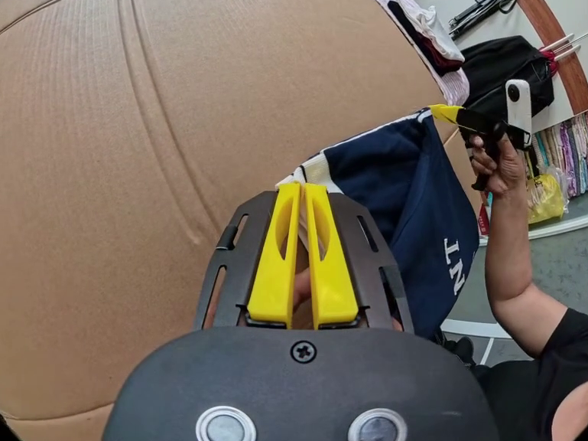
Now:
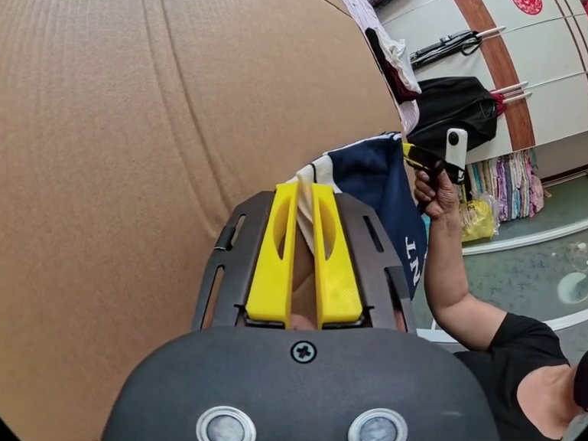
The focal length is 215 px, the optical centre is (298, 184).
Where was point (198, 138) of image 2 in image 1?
[177, 154]
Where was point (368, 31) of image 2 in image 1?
[391, 4]
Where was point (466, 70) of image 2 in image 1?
[510, 29]
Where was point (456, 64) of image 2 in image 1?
[498, 25]
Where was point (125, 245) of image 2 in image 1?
[120, 251]
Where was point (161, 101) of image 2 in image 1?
[143, 128]
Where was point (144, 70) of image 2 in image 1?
[128, 104]
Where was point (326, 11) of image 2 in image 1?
out of view
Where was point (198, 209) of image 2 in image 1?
[179, 218]
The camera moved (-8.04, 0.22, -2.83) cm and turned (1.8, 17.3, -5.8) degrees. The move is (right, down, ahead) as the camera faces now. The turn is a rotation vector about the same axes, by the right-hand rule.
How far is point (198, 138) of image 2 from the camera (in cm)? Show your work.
In image 1: (177, 154)
Lens distortion: too large to triangulate
Depth by eye ≈ 18.2 cm
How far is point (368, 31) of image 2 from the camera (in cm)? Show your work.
In image 1: (391, 4)
Lens distortion: too large to triangulate
Depth by eye ≈ 83.6 cm
